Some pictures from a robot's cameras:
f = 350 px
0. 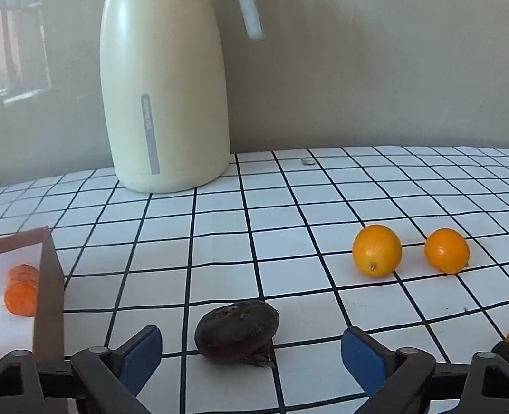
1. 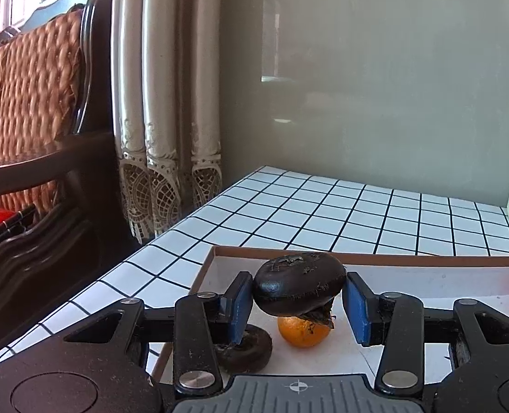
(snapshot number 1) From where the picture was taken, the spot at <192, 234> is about 408 mm away.
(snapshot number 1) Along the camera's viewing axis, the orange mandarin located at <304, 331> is 229 mm out.
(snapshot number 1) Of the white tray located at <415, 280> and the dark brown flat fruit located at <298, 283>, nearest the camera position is the dark brown flat fruit.
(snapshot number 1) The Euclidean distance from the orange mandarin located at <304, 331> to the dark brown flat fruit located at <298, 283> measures 115 mm.
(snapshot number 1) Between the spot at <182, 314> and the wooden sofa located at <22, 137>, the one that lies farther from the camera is the wooden sofa located at <22, 137>.
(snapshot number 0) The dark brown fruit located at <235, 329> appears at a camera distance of 161 mm.
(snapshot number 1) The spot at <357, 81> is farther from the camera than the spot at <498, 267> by 274 mm.
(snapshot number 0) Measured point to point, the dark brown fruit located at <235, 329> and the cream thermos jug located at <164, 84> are 238 mm apart.
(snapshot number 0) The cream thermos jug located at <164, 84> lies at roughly 309 mm from the camera.
